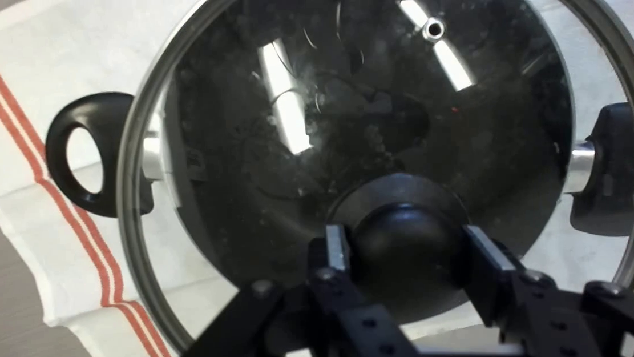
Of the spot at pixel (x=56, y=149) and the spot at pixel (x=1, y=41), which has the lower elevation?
spot at pixel (x=1, y=41)
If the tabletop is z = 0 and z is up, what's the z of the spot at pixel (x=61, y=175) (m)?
0.102
